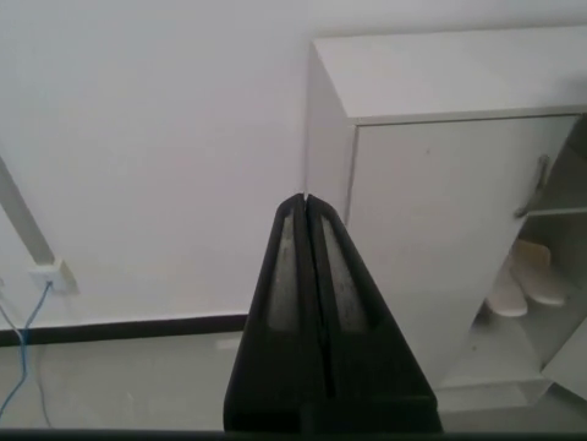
Depth check: which is nearer the camera, the point at x=9, y=317 or the cabinet located at x=433, y=245?
cabinet located at x=433, y=245
The point at x=335, y=165 and the point at x=577, y=391: which one is nearer to the camera?
point at x=335, y=165
From the camera's point of view, is the point at x=520, y=395 or the metal handle located at x=543, y=167 farther away?
point at x=520, y=395
